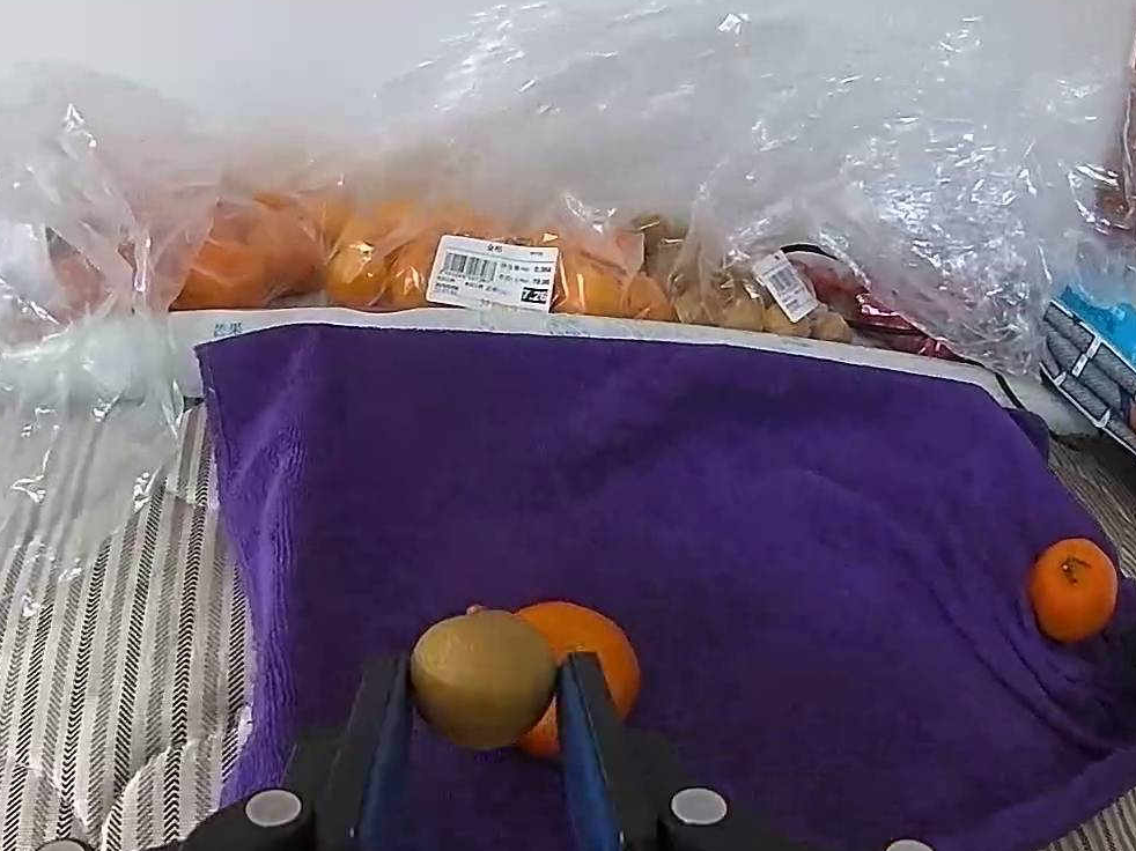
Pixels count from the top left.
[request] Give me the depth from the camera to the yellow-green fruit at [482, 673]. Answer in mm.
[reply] Somewhere near 110 mm.
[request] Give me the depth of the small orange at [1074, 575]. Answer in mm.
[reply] Somewhere near 206 mm.
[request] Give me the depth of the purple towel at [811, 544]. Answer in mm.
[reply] Somewhere near 242 mm.
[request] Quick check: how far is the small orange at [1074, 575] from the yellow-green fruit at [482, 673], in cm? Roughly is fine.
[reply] Close to 25 cm.
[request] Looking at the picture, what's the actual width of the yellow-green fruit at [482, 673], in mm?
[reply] Probably around 23 mm.
